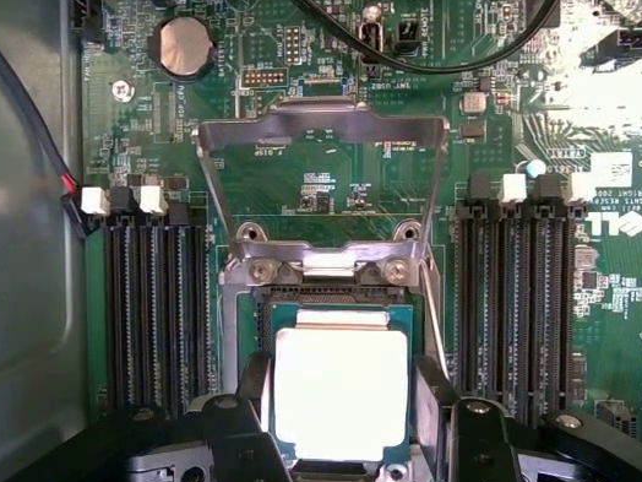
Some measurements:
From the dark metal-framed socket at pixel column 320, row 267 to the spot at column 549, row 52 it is eleven centimetres.
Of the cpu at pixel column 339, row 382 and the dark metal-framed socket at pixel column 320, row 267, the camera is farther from the dark metal-framed socket.
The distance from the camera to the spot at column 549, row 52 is sixteen centimetres.
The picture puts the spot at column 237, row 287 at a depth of seventeen centimetres.
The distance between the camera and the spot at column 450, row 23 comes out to sixteen centimetres.
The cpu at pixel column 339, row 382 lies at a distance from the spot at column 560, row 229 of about nine centimetres.
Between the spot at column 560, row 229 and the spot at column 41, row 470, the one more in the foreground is the spot at column 41, row 470.
